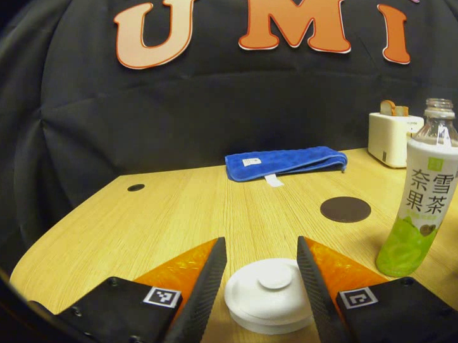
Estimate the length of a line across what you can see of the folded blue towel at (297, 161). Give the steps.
Actual size ~ 36.4 cm
Opposite edges: (225, 169), (346, 156)
Size in the image = sqrt((346 - 225)**2 + (169 - 156)**2) = 122 px
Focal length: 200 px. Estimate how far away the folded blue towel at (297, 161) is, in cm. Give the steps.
Depth = focal length * actual size / size in the image = 200 * 36.4 / 122 = 59.7 cm
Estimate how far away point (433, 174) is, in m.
0.12
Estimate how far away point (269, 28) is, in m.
0.49
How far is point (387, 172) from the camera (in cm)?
48.9
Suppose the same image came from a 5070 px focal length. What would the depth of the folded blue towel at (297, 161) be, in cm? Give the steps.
Depth = focal length * actual size / size in the image = 5070 * 36.4 / 122 = 1512.7 cm
